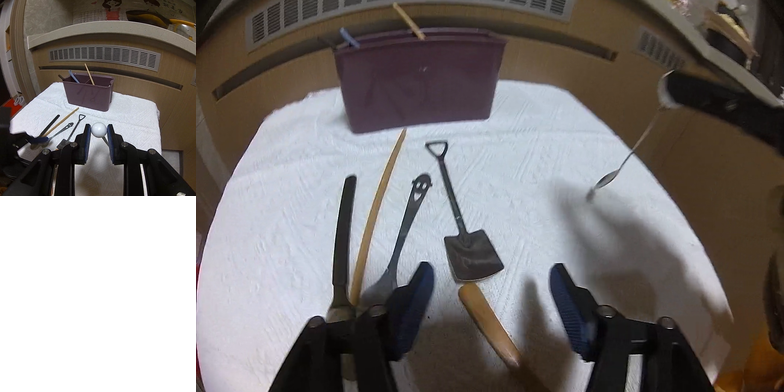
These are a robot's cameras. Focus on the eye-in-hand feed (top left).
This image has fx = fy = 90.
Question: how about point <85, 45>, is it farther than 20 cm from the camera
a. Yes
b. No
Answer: a

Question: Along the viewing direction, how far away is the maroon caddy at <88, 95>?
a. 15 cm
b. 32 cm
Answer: b

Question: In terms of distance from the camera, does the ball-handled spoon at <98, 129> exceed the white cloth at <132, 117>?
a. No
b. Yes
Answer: a

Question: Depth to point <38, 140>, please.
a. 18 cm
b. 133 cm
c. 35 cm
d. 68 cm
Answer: a

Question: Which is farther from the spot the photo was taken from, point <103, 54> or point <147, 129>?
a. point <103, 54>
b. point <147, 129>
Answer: a

